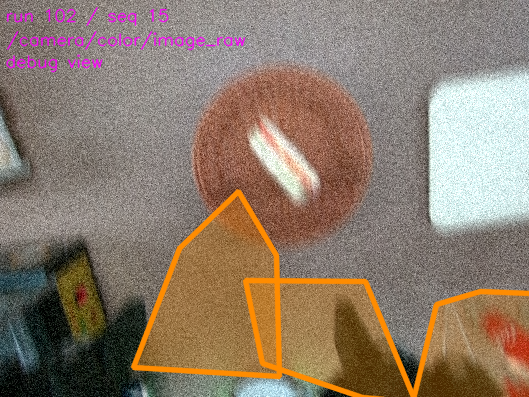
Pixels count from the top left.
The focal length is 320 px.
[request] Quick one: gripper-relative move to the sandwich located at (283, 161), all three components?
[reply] Relative to the gripper's fingertips, the sandwich located at (283, 161) is positioned 0.040 m right, 0.060 m up and 0.336 m forward.
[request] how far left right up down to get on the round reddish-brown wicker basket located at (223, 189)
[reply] To face the round reddish-brown wicker basket located at (223, 189) head-on, the hand should translate 0.063 m left and 0.007 m up.
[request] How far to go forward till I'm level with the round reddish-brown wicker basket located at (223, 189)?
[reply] Projected onto the approach axis, the distance from the fingertips to the round reddish-brown wicker basket located at (223, 189) comes to 0.417 m.
